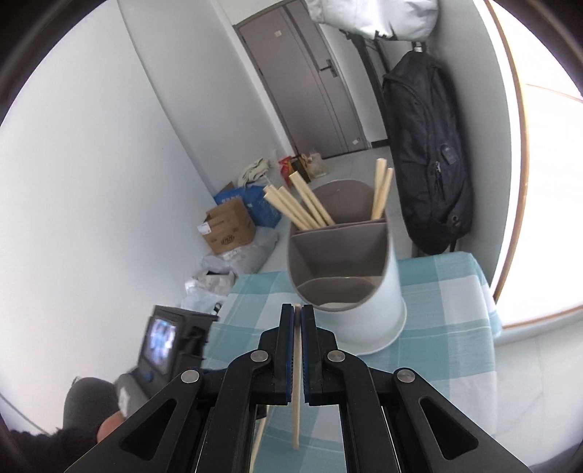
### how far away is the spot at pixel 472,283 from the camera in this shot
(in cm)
About 24.4 cm.

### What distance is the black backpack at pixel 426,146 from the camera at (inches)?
About 12.5 in.

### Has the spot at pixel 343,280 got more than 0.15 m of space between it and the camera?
Yep.

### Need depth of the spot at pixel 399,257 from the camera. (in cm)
About 89.2 cm.

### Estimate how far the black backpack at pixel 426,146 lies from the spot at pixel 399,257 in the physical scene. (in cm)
About 64.4 cm.

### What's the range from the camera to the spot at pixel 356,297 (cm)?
About 21.0 cm.

